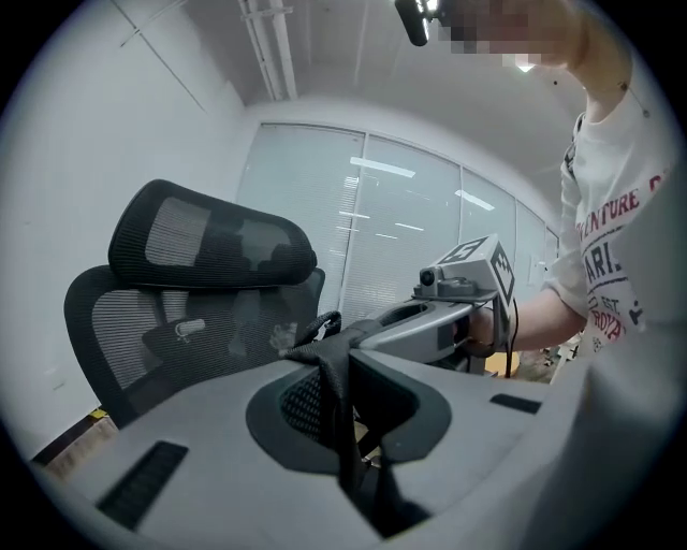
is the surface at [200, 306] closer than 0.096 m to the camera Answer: no
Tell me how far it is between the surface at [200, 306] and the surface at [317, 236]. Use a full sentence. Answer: Between the surface at [200, 306] and the surface at [317, 236], the distance is 1.15 m.
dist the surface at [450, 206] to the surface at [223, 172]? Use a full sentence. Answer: In the real scene, the surface at [450, 206] and the surface at [223, 172] are separated by 2.23 m, point to point.
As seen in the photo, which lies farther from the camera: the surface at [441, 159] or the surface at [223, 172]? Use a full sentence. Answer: Of the pair the surface at [441, 159] and the surface at [223, 172], the one farther out is the surface at [441, 159].
